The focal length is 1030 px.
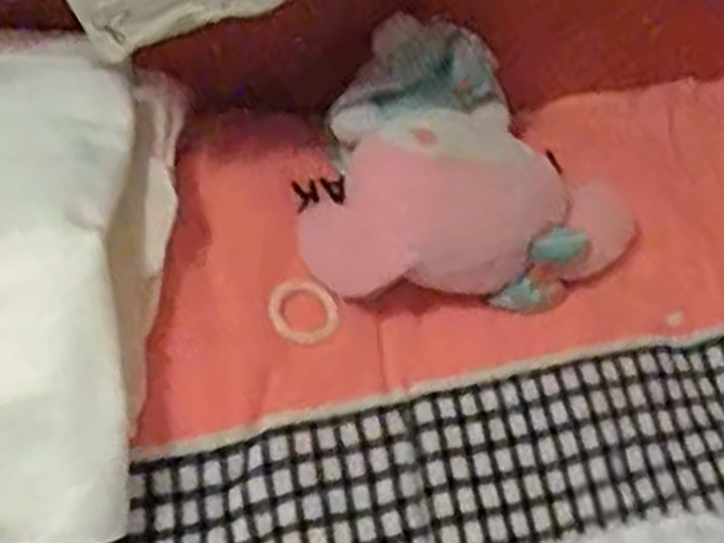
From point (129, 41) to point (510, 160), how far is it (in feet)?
0.925

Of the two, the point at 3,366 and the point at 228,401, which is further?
the point at 228,401

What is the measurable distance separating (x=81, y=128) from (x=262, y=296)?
16.7 centimetres

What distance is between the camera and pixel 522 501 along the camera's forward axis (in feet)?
2.260

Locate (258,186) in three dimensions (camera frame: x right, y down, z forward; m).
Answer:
(-0.078, -0.064, 0.783)

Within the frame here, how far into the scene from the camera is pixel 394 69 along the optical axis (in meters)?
0.804

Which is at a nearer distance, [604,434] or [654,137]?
[604,434]

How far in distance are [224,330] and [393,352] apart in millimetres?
121

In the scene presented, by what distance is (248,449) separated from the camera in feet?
2.227

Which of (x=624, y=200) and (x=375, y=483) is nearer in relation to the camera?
(x=375, y=483)

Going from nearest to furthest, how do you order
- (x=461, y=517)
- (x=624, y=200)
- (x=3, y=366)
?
(x=3, y=366)
(x=461, y=517)
(x=624, y=200)

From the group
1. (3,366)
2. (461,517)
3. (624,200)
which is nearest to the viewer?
(3,366)

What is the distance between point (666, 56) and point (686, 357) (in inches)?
12.30

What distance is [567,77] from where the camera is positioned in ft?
3.003

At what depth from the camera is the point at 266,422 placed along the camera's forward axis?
68.6cm

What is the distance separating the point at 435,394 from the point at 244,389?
0.135 m

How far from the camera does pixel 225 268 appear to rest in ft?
2.396

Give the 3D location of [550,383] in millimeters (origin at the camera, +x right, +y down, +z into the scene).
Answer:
(136, 81, 738)

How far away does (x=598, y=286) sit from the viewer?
78.4 cm

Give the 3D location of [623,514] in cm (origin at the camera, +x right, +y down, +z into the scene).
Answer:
(17.7, 16.4, 68.8)

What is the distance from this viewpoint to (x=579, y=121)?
2.946ft

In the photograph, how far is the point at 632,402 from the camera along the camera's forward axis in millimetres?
735

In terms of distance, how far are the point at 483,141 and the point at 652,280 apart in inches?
6.89
